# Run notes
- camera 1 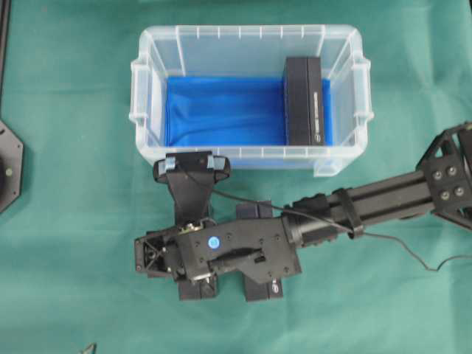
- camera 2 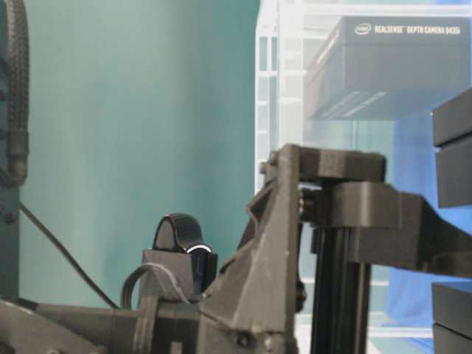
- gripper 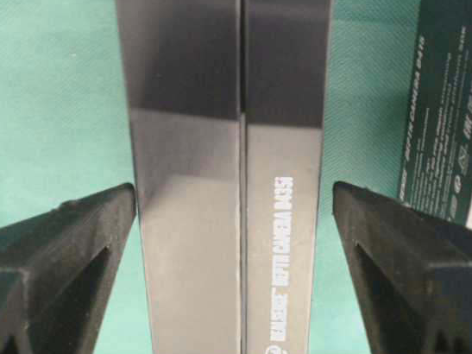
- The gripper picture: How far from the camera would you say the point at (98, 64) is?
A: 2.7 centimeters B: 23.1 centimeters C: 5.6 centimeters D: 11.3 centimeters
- B
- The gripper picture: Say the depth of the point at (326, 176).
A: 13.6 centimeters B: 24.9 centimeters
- B
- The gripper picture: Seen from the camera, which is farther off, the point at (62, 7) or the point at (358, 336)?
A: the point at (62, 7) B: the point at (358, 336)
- B
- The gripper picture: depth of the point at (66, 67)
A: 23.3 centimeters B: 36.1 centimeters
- A
